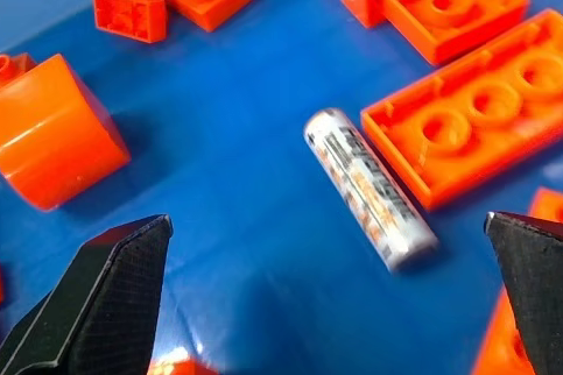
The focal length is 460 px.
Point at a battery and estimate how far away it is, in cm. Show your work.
Position in the image: (371, 186)
Endpoints: (344, 200), (388, 171)
Apparent size = √((388 − 344)² + (200 − 171)²) = 53 px
Physical size ≈ 1.4 cm
Distance = focal length × physical size ÷ apparent size = 460 × 1.4 ÷ 53 = 12.2 cm
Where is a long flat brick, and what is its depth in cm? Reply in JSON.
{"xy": [495, 100], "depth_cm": 12.8}
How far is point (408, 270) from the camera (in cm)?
11.6
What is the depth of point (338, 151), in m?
0.13
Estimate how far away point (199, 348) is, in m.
0.12
